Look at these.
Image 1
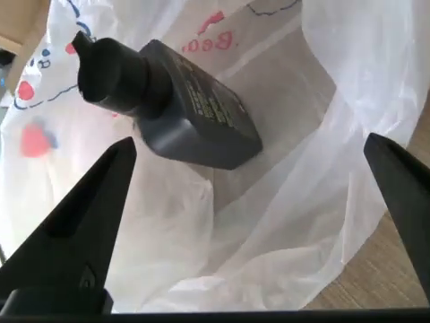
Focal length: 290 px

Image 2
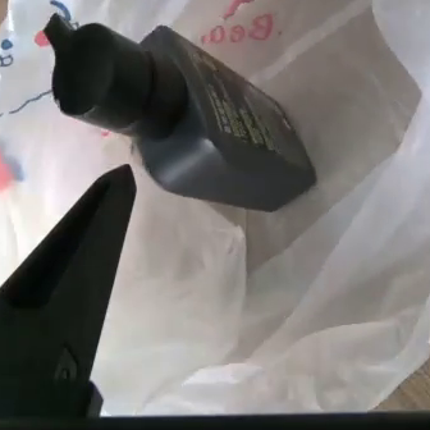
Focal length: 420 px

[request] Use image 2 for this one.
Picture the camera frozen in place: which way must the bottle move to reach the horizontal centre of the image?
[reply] Right
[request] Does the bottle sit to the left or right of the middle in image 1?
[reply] Left
